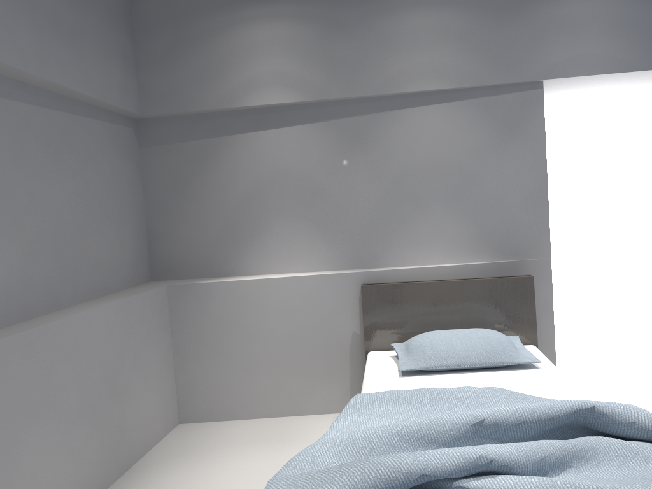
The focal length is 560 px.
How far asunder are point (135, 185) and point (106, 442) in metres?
1.66

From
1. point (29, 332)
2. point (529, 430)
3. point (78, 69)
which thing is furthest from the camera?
point (78, 69)

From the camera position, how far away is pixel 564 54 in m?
3.43

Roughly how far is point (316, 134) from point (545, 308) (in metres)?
1.84

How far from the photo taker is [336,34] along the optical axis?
11.6ft

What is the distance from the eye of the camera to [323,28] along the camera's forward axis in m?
3.54

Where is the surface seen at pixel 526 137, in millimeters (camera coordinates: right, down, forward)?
(1247, -664, 3516)

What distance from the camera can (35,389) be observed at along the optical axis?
7.69ft

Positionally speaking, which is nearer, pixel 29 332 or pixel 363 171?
pixel 29 332

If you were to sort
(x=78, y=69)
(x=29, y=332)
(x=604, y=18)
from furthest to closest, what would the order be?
(x=604, y=18) > (x=78, y=69) > (x=29, y=332)

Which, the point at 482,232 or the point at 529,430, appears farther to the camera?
the point at 482,232

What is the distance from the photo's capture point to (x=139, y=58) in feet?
12.0

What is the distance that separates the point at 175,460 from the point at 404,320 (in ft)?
5.03

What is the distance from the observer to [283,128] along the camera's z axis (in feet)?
12.1

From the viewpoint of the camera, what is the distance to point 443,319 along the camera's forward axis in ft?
11.2

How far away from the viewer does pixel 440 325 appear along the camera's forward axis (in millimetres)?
3429

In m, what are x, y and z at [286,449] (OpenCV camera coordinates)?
(-0.22, 1.13, 3.12)

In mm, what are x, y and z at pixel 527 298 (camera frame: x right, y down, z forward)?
(1201, 321, 3364)

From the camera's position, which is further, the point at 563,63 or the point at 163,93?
the point at 163,93

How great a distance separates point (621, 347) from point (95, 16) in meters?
4.53

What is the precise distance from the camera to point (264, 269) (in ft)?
12.4

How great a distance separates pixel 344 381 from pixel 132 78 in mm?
2353

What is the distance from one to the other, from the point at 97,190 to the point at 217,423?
1.61 meters
